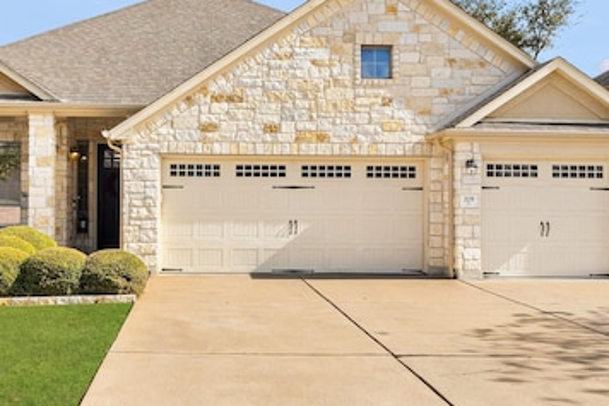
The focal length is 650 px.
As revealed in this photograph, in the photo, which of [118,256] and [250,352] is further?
[118,256]

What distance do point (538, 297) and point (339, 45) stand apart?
625 centimetres

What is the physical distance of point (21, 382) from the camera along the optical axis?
5718mm

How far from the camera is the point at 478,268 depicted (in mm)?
13778

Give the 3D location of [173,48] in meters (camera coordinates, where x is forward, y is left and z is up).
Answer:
(17.32, 3.59, 4.23)

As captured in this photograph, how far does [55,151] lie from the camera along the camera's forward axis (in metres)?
14.5

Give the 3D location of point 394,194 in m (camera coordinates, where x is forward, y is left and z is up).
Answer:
(14.41, -1.90, 0.20)

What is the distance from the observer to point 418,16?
1413 cm

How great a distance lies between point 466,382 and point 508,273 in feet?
26.8

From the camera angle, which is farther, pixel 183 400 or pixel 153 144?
pixel 153 144

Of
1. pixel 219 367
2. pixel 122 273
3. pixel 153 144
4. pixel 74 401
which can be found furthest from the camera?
pixel 153 144

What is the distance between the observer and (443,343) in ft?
26.4

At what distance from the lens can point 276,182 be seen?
13.9 metres

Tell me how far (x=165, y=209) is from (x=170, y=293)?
9.98 ft

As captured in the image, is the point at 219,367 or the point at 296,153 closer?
the point at 219,367

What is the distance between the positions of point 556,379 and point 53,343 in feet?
17.4

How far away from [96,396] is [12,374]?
109 cm

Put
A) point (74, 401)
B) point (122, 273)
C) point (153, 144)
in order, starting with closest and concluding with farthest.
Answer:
1. point (74, 401)
2. point (122, 273)
3. point (153, 144)

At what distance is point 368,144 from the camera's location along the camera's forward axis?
14.0 meters

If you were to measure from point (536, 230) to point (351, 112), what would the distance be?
4.54 m

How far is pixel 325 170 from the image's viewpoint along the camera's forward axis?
14.1 meters

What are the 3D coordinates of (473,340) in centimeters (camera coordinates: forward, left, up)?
(829, -201, -165)

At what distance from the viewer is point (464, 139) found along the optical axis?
13535 mm
